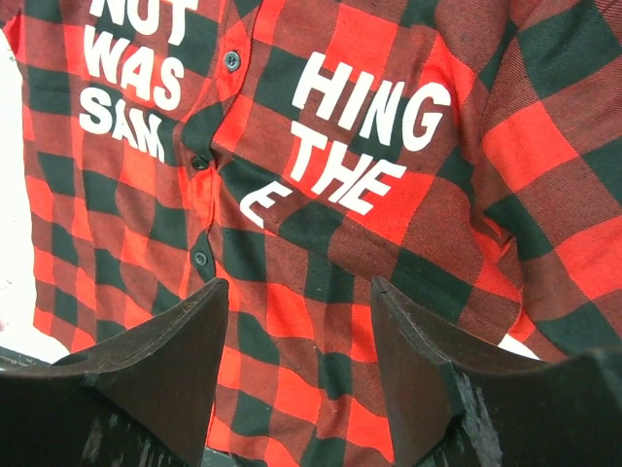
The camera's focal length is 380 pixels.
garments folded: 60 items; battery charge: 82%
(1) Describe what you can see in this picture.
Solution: A checked, button-up garment is spread out and slightly rumpled, with large printed words across it. Two gripper fingers reach in from the bottom of the view. Small buttons run down the front of the garment.
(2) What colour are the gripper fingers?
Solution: The gripper fingers are black.
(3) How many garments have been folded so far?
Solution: 60 items
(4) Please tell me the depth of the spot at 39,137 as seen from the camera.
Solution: 369 millimetres
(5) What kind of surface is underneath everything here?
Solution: Only a little of it shows at the edges, and it looks like a plain white or pale surface.
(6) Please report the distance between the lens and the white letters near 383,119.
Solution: 227 millimetres
